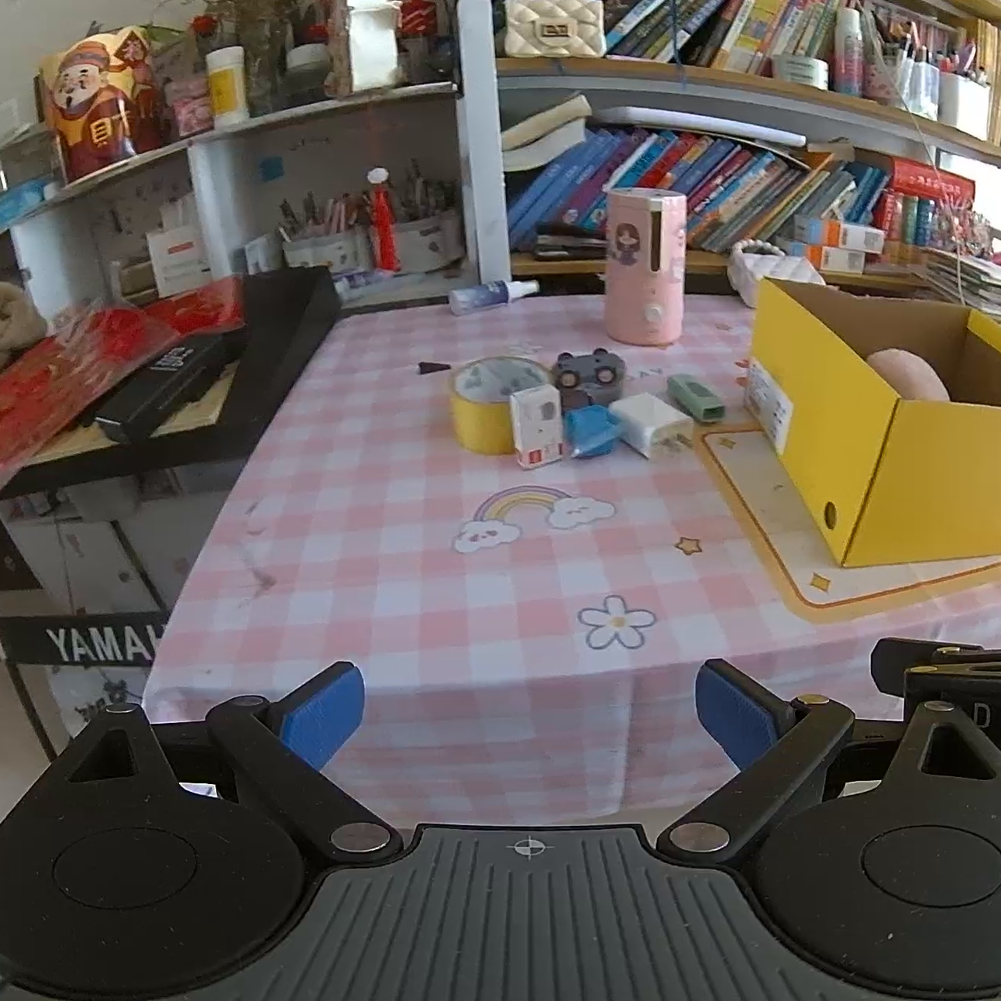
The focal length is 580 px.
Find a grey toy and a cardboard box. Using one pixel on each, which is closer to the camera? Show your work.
Grey toy: pixel (588, 380), depth ~ 44.3 cm
Cardboard box: pixel (807, 229), depth ~ 72.0 cm
Depths: 44.3 < 72.0
Closer to the camera: grey toy
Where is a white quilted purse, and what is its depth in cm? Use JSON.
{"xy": [558, 30], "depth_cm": 51.0}
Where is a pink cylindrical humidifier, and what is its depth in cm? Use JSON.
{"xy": [644, 306], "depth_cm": 56.0}
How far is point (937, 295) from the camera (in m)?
0.688
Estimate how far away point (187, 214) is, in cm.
68.6
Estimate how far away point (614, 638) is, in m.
0.294
